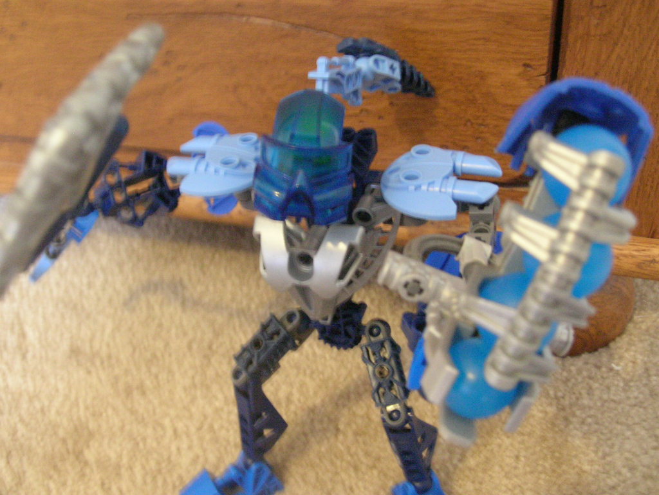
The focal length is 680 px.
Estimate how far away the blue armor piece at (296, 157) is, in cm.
21.7
